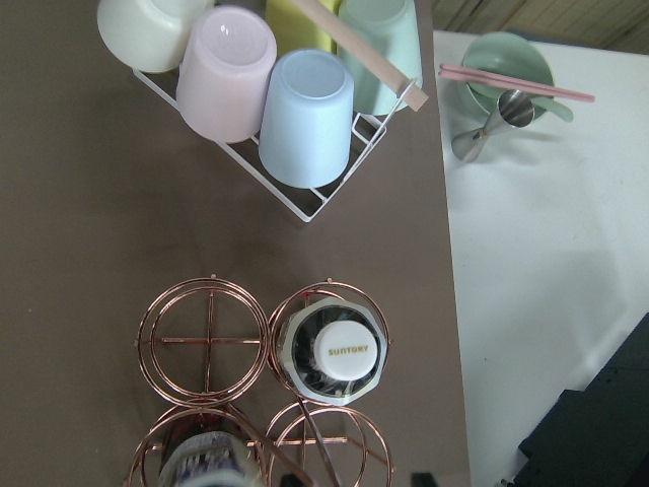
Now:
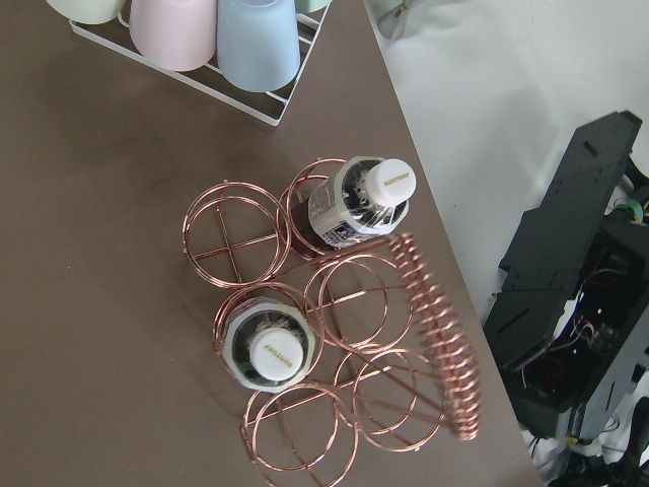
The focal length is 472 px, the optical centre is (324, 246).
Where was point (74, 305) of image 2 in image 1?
[17, 354]
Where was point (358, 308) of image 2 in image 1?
[333, 456]
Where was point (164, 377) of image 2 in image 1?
[83, 470]
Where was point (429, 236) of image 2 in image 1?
[440, 391]
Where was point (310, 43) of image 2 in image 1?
[367, 144]
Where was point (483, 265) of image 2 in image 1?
[500, 439]
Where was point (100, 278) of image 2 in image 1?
[57, 332]
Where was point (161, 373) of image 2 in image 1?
[81, 464]
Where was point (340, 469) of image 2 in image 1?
out of view
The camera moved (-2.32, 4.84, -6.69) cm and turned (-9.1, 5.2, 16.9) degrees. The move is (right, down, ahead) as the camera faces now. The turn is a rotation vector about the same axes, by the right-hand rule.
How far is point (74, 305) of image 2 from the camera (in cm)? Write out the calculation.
Same point in image 1: (17, 354)
Lens distortion: small
Without the rotation = (17, 354) rotated by (9.1, -5.2, -16.9) degrees = (2, 374)
Parallax in x = 2 - 74 = -72 px
Pixels from centre = 2 - 324 = -322 px
Depth = (focal length * move right - pixels from centre * move ahead) / parallax = (472 * (-2.32) - (-322) * (-6.69)) / (-72) = (-1095.04 - 2154.18) / (-72) = -3249.22 / (-72) = 45.1 cm
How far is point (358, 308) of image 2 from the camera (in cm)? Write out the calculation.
Same point in image 1: (333, 456)
Lens distortion: small
Without the rotation = (333, 456) rotated by (9.1, -5.2, -16.9) degrees = (338, 367)
Parallax in y = 367 - 308 = 59 px
Pixels from centre = 367 - 246 = 121 px
Depth = (focal length * move down - pixels from centre * move ahead) / parallax = (472 * 4.84 - 121 * (-6.69)) / 59 = (2284.48 - (-809.49)) / 59 = 3093.97 / 59 = 52.4 cm
